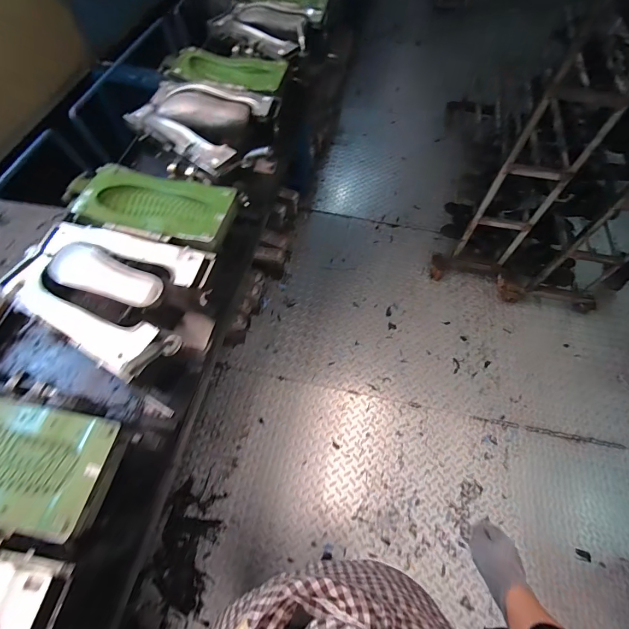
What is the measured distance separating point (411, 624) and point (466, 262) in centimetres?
160.0

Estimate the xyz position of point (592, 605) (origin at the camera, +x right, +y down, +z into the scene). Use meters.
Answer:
(0.928, 0.963, 1.191)

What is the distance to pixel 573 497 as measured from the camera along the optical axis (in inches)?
52.85

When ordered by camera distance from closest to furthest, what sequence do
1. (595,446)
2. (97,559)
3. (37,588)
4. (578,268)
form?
1. (37,588)
2. (97,559)
3. (595,446)
4. (578,268)

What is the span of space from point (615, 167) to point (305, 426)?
1604 mm

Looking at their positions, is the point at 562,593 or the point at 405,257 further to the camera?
the point at 405,257

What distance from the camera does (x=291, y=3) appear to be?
1.332 metres

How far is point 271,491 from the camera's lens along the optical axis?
1.350 meters

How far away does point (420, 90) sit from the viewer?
2.360 meters

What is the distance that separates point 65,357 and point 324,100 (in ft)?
6.742

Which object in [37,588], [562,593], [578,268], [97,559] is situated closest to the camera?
[37,588]

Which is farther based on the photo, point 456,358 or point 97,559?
point 456,358

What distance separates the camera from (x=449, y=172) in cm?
200.3

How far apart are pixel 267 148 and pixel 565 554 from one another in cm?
167.1

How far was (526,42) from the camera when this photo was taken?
5.282ft

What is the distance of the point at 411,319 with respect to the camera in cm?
164.5

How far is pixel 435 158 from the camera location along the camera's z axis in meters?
2.055

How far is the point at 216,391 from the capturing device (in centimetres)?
149.5

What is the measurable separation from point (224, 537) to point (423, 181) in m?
1.977

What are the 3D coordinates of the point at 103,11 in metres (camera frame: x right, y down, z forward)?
(-0.972, -1.400, 1.588)

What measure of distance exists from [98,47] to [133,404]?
1768mm

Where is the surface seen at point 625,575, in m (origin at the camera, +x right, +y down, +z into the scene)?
(1.095, 0.910, 1.245)

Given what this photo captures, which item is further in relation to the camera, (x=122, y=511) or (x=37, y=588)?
(x=122, y=511)
